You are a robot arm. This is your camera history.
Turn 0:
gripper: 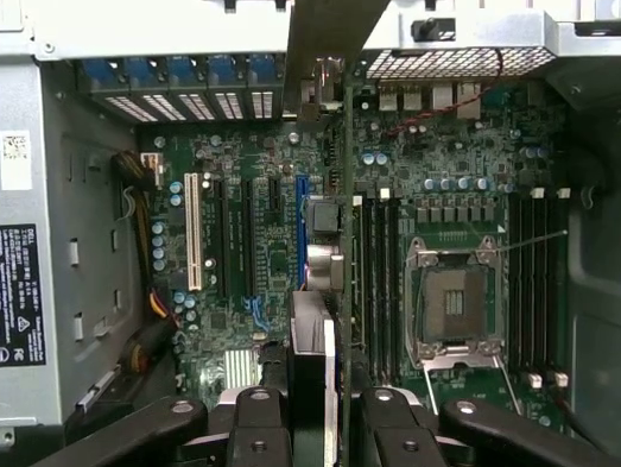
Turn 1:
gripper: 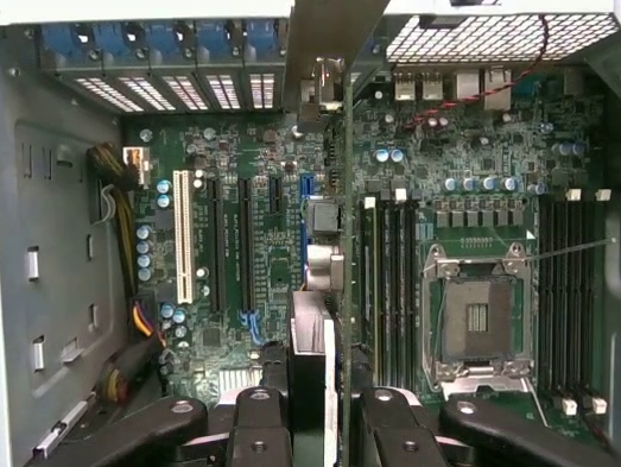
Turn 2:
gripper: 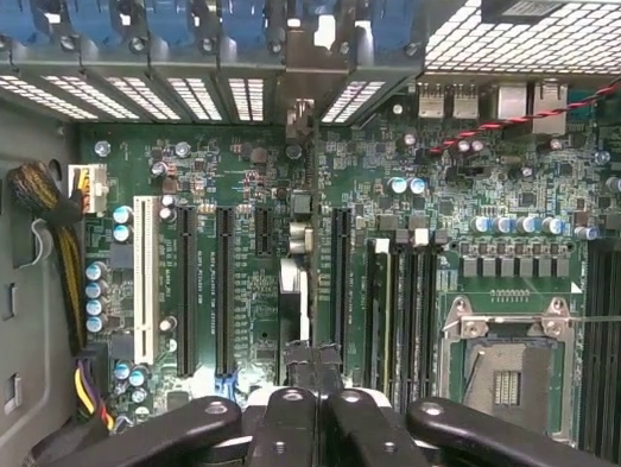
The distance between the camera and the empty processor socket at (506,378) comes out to 10.5 inches.
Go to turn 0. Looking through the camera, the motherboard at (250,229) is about 13.8 inches away.
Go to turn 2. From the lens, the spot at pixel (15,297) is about 7.3 inches away.
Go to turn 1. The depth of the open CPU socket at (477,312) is 13.0 inches.
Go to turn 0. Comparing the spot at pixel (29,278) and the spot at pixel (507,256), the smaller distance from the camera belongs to the spot at pixel (29,278).
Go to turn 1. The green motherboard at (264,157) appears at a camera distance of 12.2 inches.
